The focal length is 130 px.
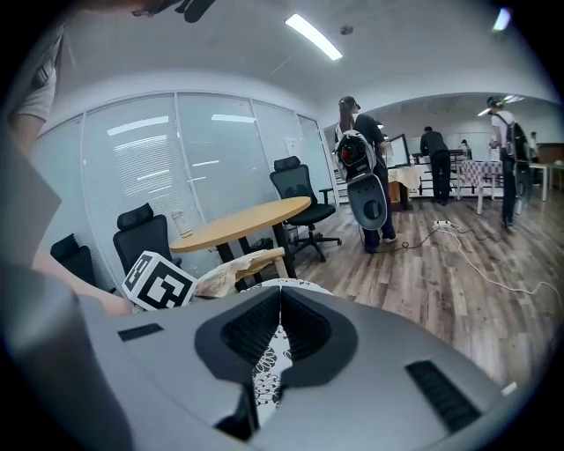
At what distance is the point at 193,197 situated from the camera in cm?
121.4

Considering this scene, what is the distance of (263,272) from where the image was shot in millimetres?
1474

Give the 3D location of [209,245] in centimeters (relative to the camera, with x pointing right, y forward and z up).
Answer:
(-27.6, 45.6, -8.5)

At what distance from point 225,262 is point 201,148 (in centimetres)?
130.3

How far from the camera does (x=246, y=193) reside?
164.0 cm

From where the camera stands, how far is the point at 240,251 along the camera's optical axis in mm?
1597

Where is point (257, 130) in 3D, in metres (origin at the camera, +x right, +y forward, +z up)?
(-0.378, 1.733, 1.371)

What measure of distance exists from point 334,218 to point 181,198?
251.7cm

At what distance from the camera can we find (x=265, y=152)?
1835 millimetres

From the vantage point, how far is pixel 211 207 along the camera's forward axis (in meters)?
1.351

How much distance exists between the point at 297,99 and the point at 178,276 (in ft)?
12.119

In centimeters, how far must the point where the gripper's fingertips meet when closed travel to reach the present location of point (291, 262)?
96.9

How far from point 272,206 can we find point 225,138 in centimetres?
122.5

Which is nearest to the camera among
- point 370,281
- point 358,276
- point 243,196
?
point 370,281

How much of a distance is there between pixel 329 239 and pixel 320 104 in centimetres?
354.2

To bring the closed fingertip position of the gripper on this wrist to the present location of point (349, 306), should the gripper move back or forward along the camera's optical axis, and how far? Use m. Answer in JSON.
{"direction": "back", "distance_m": 0.028}

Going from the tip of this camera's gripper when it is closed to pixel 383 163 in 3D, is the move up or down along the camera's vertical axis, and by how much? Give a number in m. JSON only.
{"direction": "up", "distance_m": 0.598}

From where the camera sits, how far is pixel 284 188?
5.487 feet

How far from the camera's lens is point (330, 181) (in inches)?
126.38

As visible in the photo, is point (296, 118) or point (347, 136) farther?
point (296, 118)

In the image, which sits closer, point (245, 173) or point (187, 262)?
point (187, 262)

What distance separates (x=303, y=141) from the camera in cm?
246.8

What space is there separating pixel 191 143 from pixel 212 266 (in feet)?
4.540

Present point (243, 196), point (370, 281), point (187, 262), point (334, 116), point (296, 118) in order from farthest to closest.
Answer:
point (334, 116), point (296, 118), point (243, 196), point (187, 262), point (370, 281)

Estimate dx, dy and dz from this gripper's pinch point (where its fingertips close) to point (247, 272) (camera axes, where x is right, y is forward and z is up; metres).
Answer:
(-0.098, 0.263, -0.094)

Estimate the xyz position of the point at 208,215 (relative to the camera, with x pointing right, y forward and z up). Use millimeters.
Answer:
(-805, 1323, 80)

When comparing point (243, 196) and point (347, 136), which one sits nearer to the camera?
point (347, 136)
